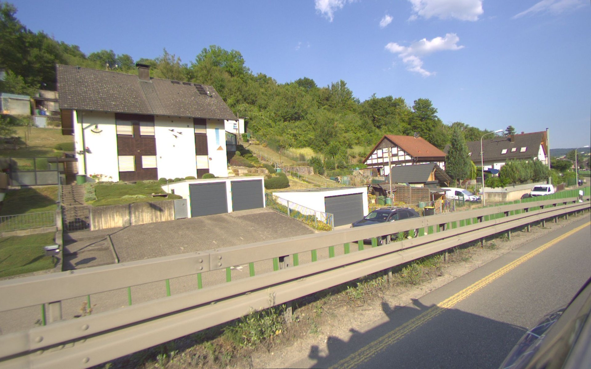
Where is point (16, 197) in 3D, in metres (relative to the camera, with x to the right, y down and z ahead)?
(-17.17, 0.98, 19.06)

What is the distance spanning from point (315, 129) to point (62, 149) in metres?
47.1

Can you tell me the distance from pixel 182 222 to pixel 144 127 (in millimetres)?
11953

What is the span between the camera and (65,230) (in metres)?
16.8

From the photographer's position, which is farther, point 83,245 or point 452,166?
point 452,166

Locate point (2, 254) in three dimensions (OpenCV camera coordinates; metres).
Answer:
(-11.25, 2.75, 11.87)

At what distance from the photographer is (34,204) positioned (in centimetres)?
1824

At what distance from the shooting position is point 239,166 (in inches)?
1243

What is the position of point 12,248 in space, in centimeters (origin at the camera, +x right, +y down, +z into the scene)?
(-1117, 259, 1222)

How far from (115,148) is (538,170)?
2017 inches

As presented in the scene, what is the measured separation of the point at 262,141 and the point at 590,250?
167 ft

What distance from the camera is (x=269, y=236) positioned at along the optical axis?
17.4 metres

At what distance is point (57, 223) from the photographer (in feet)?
51.5

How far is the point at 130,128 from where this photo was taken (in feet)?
84.0

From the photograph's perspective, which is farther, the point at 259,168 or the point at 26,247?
the point at 259,168

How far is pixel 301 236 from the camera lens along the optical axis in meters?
18.0

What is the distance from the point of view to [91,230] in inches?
643

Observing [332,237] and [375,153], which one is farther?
[375,153]

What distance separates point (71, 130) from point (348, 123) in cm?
6031

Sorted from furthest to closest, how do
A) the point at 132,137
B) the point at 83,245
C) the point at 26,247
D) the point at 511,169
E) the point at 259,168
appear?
the point at 511,169 → the point at 259,168 → the point at 132,137 → the point at 83,245 → the point at 26,247

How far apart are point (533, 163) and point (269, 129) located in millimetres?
39629

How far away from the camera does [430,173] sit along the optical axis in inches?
1467

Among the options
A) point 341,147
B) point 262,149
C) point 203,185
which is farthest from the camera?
point 341,147
